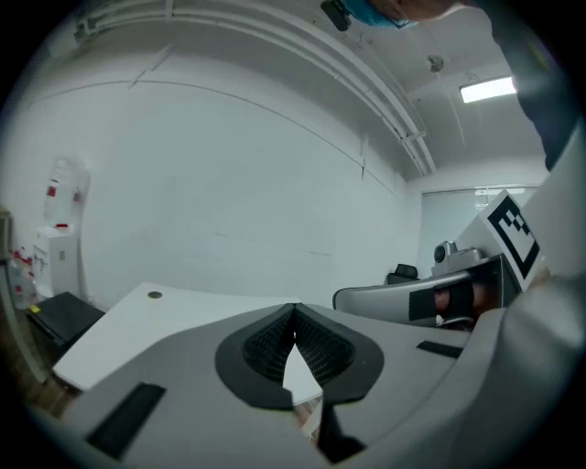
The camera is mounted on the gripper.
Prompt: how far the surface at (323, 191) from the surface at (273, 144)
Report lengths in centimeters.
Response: Somewhere around 58.2 cm.

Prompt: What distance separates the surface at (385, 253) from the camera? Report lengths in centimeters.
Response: 172.1 cm from the camera.

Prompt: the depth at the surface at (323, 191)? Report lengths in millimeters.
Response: It's about 1188 mm away.

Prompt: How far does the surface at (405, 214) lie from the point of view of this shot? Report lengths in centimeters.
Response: The camera is 198.7 cm from the surface at (405, 214).

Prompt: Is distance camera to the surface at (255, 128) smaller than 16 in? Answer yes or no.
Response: no

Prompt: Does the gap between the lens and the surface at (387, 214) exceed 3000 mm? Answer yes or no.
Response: no

